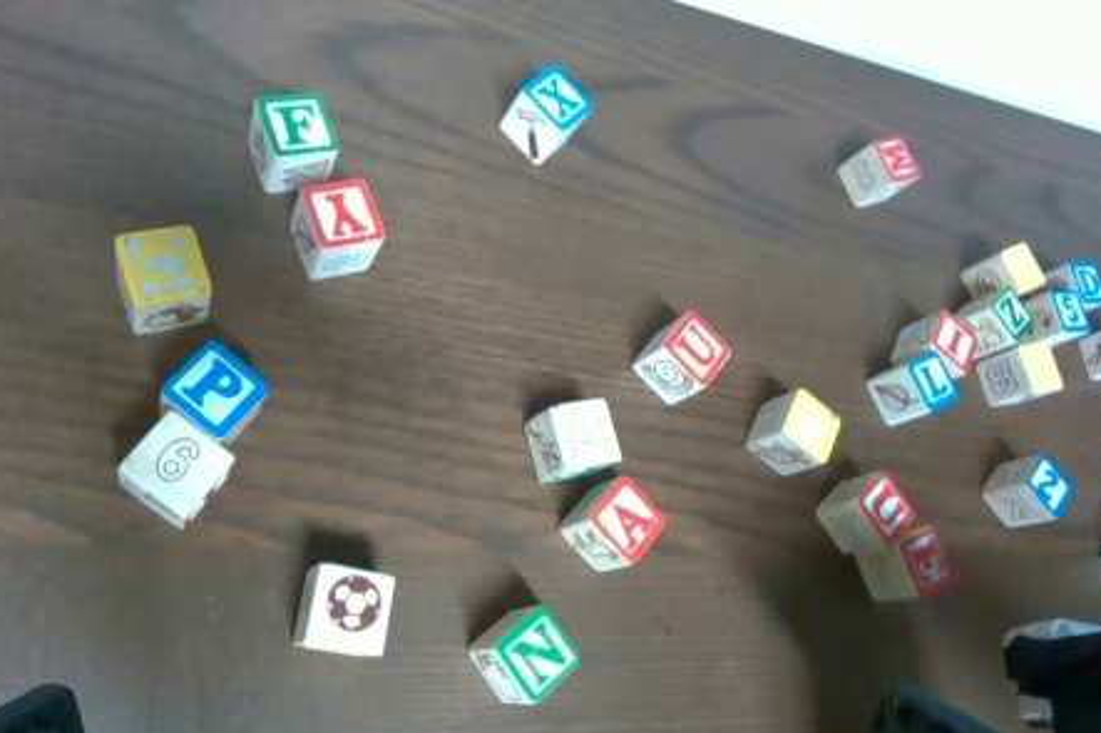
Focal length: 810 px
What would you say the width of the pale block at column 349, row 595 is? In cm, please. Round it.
Approximately 3 centimetres.
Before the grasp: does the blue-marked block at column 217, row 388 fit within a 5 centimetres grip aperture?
Yes.
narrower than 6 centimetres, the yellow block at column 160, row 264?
Yes.
